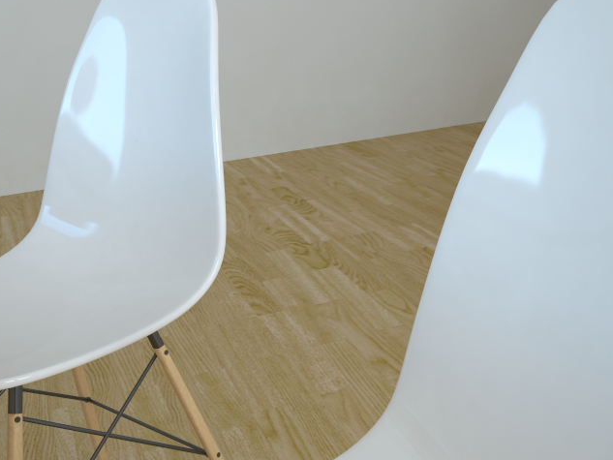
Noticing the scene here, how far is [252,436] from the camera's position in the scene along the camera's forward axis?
175 cm

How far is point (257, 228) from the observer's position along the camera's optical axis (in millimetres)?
2964

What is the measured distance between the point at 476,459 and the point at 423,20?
140 inches

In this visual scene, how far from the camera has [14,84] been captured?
3501 millimetres

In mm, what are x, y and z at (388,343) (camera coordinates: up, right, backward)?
(-266, 196, -2074)

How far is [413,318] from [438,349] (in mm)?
1454

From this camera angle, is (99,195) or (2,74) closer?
(99,195)

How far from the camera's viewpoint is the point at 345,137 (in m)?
4.07

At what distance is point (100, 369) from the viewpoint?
2.07m

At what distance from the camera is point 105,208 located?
138 centimetres

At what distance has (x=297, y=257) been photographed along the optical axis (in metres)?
2.67

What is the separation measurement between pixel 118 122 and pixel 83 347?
41 centimetres

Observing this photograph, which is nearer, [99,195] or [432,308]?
[432,308]

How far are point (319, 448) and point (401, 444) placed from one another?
3.08 feet

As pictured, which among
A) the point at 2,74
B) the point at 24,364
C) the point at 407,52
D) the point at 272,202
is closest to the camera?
the point at 24,364

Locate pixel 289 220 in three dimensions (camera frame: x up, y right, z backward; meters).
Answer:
(0.04, -0.06, -3.02)

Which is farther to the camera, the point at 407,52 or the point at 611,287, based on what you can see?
the point at 407,52

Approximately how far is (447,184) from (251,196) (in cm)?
76

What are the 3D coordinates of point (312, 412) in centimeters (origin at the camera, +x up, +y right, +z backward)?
(-37, 1, -181)

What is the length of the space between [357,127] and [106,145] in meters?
2.78

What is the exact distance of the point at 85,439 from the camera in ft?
5.88

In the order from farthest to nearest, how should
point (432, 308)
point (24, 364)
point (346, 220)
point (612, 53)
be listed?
1. point (346, 220)
2. point (24, 364)
3. point (432, 308)
4. point (612, 53)

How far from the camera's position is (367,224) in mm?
2913
